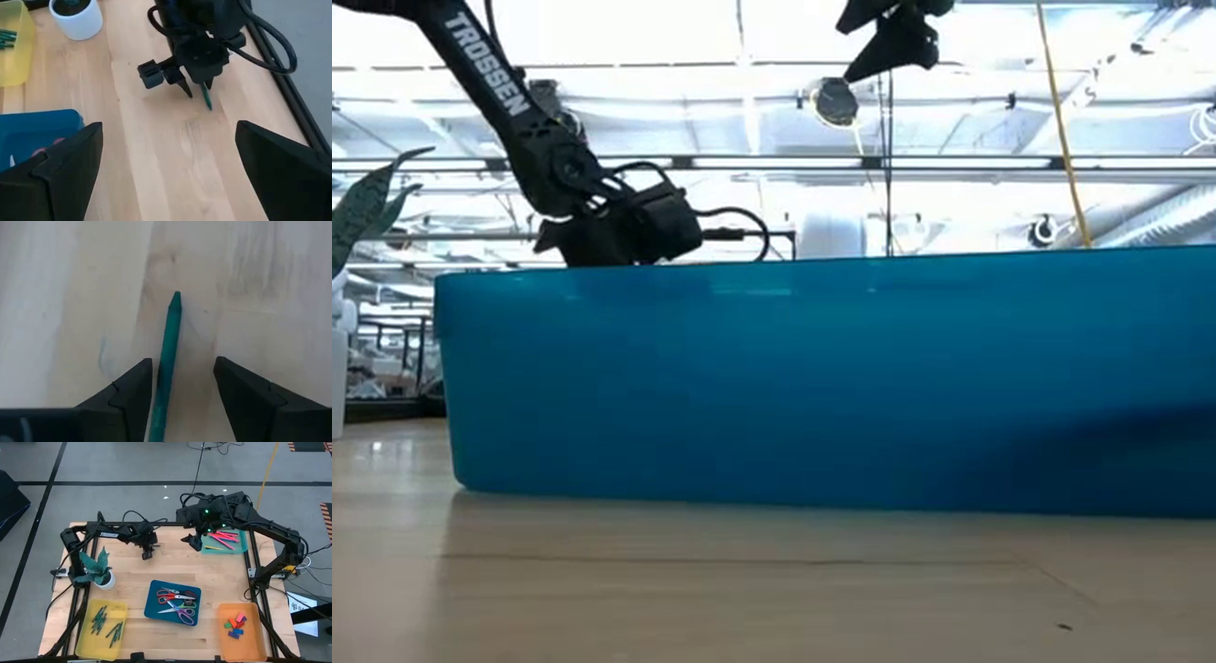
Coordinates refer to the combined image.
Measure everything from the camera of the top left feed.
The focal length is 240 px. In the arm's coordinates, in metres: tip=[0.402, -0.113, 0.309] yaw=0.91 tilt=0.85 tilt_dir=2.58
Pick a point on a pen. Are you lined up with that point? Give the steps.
Pen: at (206, 96)
Spot straight below the gripper: (174, 189)
Offset right in the image: about 0.068 m
Offset up in the image: about 0.159 m
Image right, in the arm's axes = (cos(yaw), sin(yaw)) = (cos(0.91), sin(0.91)) = (0.614, 0.790)
Image up, in the arm's axes = (-sin(yaw), cos(yaw)) = (-0.790, 0.614)
Move = offset right * image right + offset up * image up = 0.068 * (0.614, 0.790) + 0.159 * (-0.790, 0.614) = (-0.084, 0.151) m
Target = tip + move = (0.402, -0.113) + (-0.084, 0.151) = (0.318, 0.038) m
Length of the move = sqrt((-0.084)^2 + 0.151^2) = 0.173 m
Lined up (within 0.02 m)? 0.173 >= 0.02, so no
